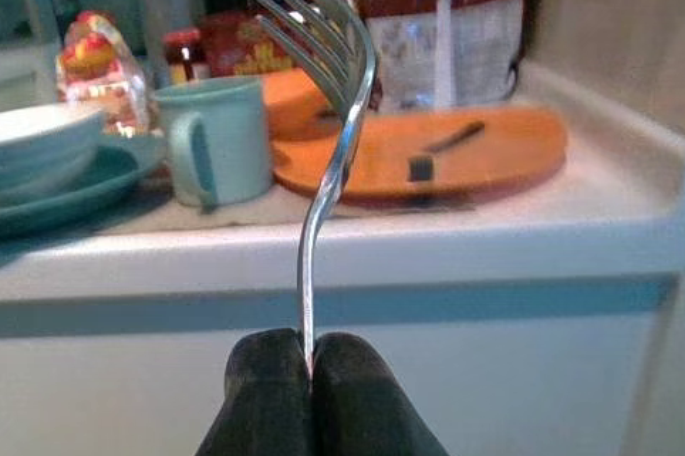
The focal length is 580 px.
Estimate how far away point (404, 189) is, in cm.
35.4
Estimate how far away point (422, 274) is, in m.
0.344
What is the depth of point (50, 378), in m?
0.456
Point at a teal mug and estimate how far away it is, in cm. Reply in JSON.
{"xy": [215, 117], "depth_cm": 38.8}
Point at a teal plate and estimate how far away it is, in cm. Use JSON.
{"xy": [125, 159], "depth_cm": 46.4}
